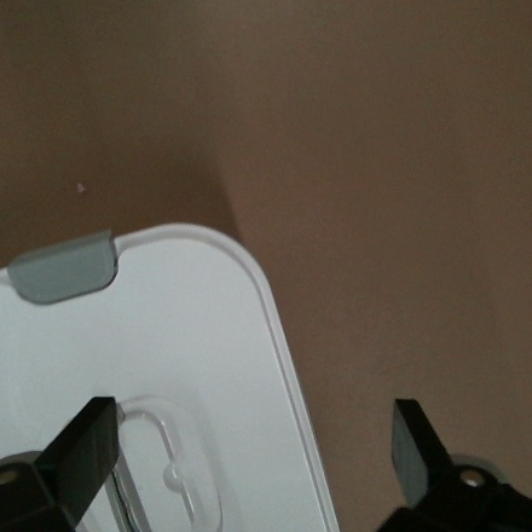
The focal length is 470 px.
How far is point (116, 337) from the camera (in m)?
0.30
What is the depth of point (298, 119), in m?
0.43
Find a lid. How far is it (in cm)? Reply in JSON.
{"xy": [173, 313], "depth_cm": 29.7}
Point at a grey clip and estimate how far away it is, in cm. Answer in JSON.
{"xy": [63, 267], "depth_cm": 28.2}
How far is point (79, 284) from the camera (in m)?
0.28
